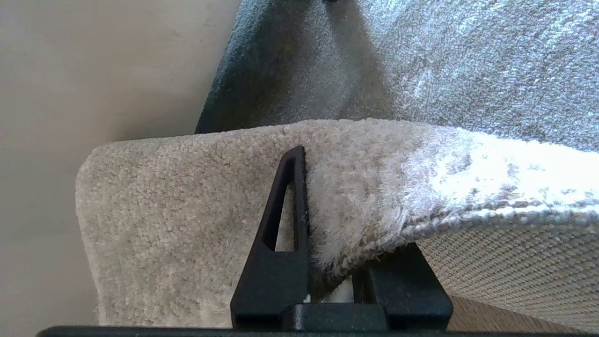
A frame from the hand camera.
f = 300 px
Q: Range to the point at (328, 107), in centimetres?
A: Around 37.7 centimetres.
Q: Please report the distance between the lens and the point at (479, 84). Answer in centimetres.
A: Around 27.6 centimetres.
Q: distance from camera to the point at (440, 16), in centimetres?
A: Around 28.9 centimetres.
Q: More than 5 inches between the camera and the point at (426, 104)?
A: Yes.
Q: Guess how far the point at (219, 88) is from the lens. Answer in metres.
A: Around 0.516 metres.
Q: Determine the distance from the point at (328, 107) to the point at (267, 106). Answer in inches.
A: Around 4.4 inches.
